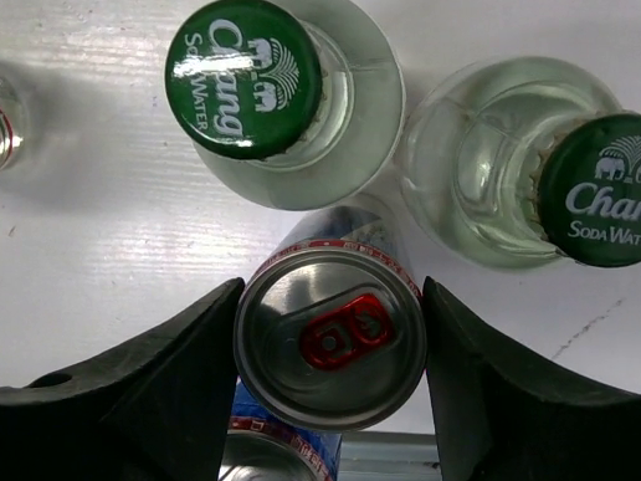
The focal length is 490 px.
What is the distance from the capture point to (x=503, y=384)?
0.072 metres

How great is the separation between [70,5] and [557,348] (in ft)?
1.015

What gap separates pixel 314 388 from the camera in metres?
0.128

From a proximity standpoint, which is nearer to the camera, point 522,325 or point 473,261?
point 473,261

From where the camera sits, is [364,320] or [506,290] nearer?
[364,320]

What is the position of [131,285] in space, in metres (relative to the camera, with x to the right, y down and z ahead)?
(-0.104, 0.025, 0.275)

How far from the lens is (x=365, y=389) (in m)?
0.127

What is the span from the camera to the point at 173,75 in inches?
3.30

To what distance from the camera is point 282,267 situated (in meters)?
0.127

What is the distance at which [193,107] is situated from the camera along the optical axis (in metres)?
0.085

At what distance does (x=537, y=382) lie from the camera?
0.239 ft

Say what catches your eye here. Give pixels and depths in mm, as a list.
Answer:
- slim can [331, 339]: 125 mm

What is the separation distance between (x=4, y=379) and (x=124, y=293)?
9.5cm

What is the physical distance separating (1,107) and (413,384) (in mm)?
227

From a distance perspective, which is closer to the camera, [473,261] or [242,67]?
[242,67]

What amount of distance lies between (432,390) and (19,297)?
0.254 metres

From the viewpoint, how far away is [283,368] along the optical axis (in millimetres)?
128

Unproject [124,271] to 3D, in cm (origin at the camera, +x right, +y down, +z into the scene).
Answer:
(-10.7, 1.7, 27.4)
